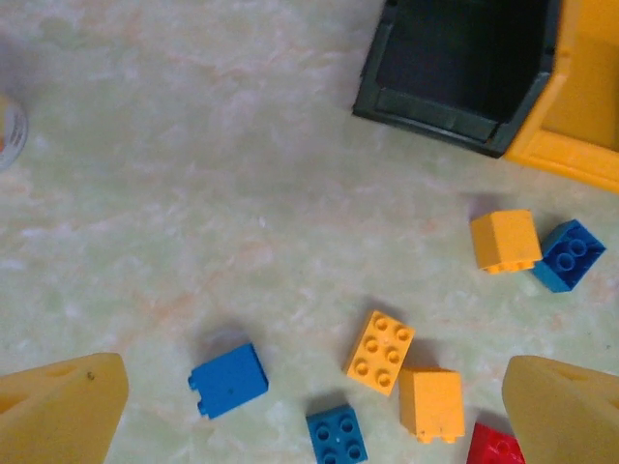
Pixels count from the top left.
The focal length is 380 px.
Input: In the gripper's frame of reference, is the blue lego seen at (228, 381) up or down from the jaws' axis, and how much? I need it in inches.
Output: down by 4.8 in
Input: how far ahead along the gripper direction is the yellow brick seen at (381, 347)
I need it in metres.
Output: 0.118 m
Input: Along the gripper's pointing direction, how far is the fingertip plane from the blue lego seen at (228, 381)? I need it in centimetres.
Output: 8.8 cm
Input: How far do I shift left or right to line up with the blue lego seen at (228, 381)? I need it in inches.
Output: left by 2.1 in
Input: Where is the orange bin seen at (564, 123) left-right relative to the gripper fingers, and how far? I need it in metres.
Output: right by 0.217 m
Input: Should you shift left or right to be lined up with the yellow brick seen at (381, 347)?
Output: right
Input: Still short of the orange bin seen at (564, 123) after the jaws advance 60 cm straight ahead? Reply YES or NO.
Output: NO
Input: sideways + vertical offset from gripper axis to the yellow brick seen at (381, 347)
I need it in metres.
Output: right by 0.045 m and down by 0.121 m
